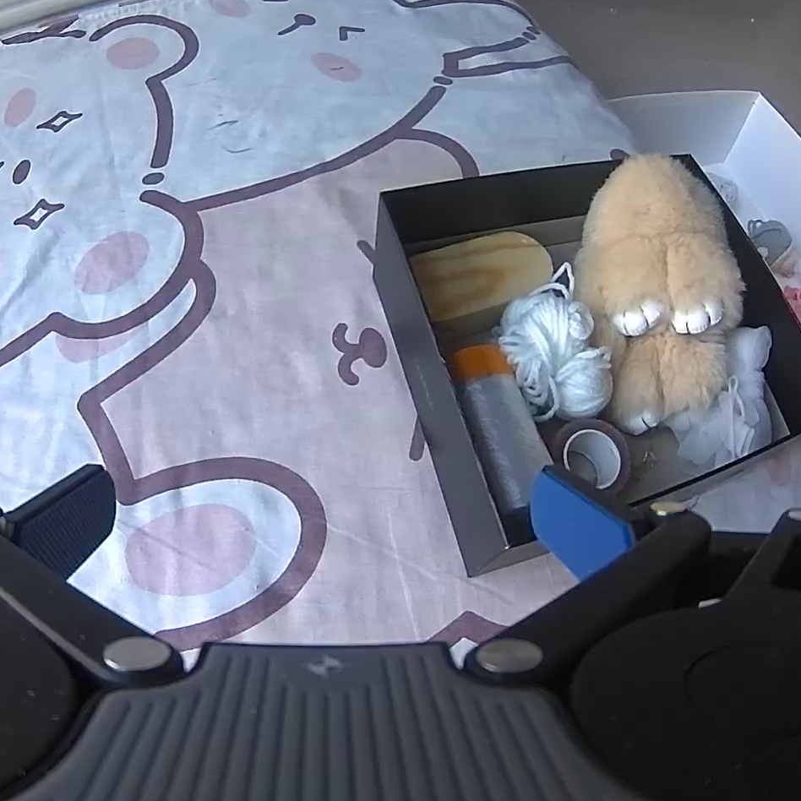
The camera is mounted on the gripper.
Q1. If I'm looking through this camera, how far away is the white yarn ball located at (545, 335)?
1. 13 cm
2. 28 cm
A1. 2

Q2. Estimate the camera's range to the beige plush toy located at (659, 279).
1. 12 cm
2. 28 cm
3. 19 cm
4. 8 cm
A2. 2

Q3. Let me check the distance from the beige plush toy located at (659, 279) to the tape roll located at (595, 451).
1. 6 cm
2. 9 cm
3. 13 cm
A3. 2

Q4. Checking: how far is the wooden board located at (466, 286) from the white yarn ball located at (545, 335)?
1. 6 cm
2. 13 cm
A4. 1

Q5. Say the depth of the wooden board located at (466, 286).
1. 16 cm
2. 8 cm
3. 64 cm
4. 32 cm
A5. 4

